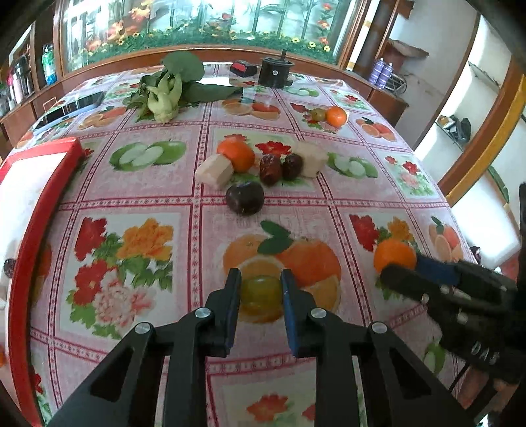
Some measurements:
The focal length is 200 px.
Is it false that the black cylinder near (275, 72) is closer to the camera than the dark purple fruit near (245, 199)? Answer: yes
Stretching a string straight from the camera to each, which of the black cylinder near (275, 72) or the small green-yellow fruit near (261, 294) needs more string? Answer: the black cylinder
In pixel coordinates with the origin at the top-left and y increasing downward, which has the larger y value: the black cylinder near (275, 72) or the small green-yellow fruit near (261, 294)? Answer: the small green-yellow fruit
